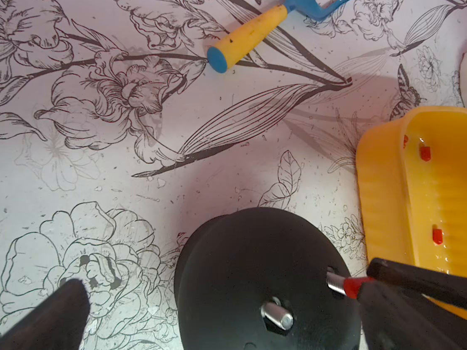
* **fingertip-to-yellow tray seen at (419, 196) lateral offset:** right 0.252 m
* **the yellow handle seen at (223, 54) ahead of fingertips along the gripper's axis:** 0.190 m
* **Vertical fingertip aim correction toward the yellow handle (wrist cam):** up
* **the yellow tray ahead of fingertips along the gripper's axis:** 0.231 m
